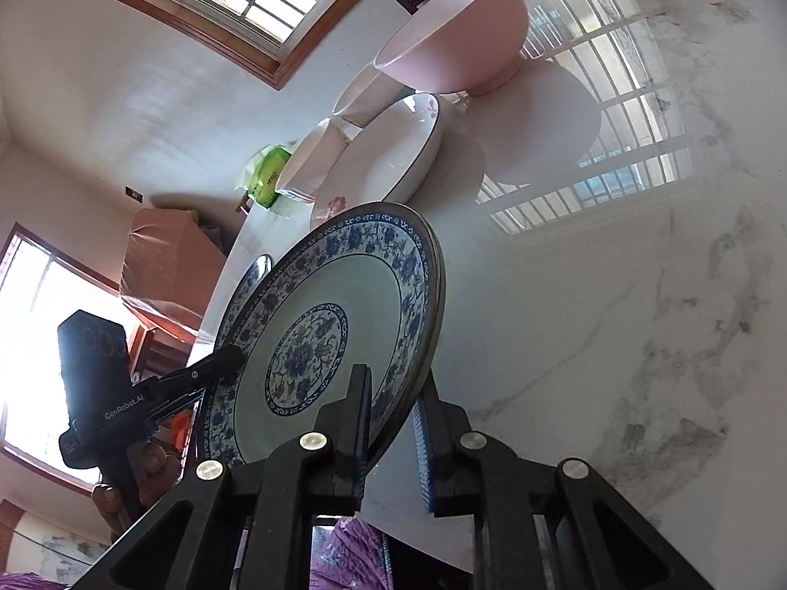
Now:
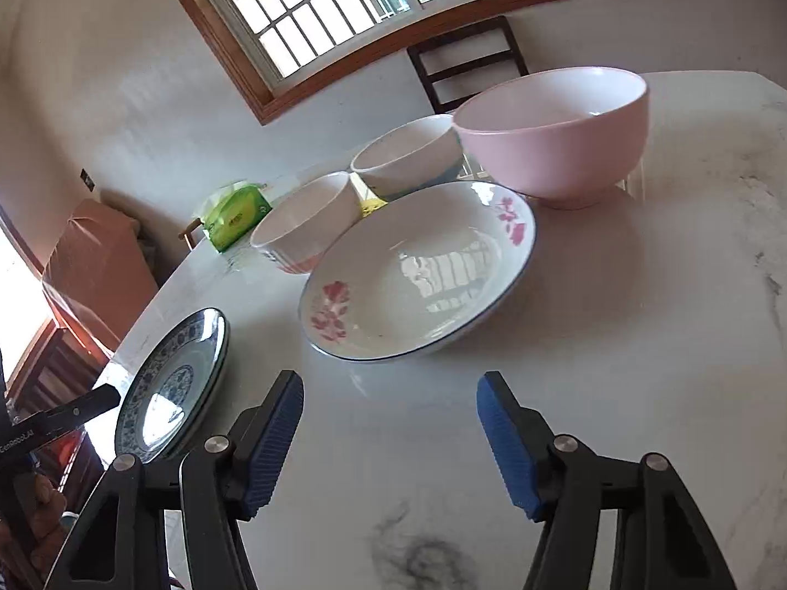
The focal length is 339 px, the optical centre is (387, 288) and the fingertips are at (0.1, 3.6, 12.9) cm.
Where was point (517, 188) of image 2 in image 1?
[435, 91]
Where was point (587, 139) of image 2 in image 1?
[457, 36]
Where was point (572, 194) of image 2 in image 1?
[477, 80]
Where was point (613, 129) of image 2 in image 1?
[476, 20]
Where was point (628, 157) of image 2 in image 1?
[506, 33]
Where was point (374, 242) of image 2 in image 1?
[354, 163]
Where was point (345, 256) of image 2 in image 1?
[338, 178]
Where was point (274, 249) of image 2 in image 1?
[290, 189]
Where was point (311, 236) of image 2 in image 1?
[313, 172]
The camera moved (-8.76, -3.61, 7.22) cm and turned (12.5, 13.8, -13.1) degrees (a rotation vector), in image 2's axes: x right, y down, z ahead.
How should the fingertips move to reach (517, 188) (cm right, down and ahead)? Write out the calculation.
Same point in image 1: (435, 91)
Lens distortion: large, but it has little effect on this depth
Corrected for the turn = (435, 91) rotated by (-12.5, -13.8, 13.1) degrees = (384, 187)
Shift in x = 384 - 517 = -133 px
Pixels from centre = 384 - 387 = -3 px
Depth = (focal length * move right - pixels from centre * move ahead) / shift = (339 * (-8.76) - (-3) * 7.22) / (-133) = (-2969.64 - (-21.66)) / (-133) = -2947.98 / (-133) = 22.2 cm
Right of the camera: about 9.3 cm
Down from the camera: about -7.2 cm
Offset = (right, down, depth) - fingertips = (9.3, -7.2, 22.2) - (0.1, 3.6, 12.9) = (9.2, -10.8, 9.3) cm
Between the fingers? no
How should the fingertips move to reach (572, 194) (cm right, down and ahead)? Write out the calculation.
Same point in image 1: (477, 80)
Lens distortion: large, but it has little effect on this depth
Corrected for the turn = (477, 80) rotated by (-12.5, -13.8, 13.1) degrees = (420, 190)
Shift in x = 420 - 572 = -152 px
Pixels from centre = 420 - 387 = 33 px
Depth = (focal length * move right - pixels from centre * move ahead) / shift = (339 * (-8.76) - 33 * 7.22) / (-152) = (-2969.64 - 238.26) / (-152) = -3207.9 / (-152) = 21.1 cm
Right of the camera: about 13.3 cm
Down from the camera: about -6.8 cm
Offset = (right, down, depth) - fingertips = (13.3, -6.8, 21.1) - (0.1, 3.6, 12.9) = (13.2, -10.4, 8.2) cm
Between the fingers? no
